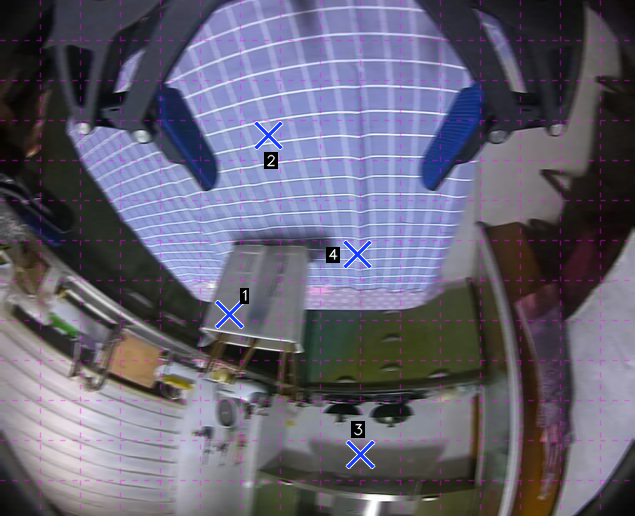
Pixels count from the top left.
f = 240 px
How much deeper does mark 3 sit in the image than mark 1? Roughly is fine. The gap is 125 centimeters.
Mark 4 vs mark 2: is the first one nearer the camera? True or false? False
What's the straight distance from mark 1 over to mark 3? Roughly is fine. It's about 212 centimeters.
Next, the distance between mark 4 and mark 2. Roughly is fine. The distance is about 23 centimeters.
